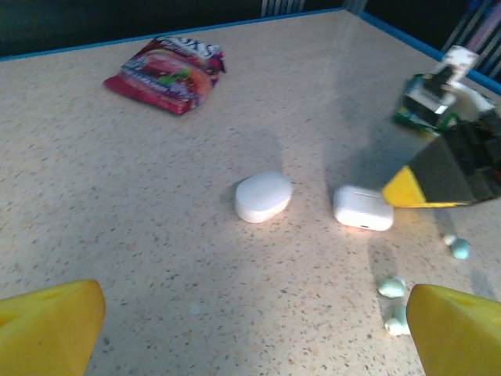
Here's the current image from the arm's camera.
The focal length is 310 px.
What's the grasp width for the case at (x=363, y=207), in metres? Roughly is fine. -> A grasp on the case at (x=363, y=207) requires a jaw opening of about 0.04 m.
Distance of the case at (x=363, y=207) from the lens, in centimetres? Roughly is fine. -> In camera coordinates, the case at (x=363, y=207) has a depth of 30 cm.
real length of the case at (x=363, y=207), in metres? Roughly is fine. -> Judging from the image, the case at (x=363, y=207) is about 0.06 m long.
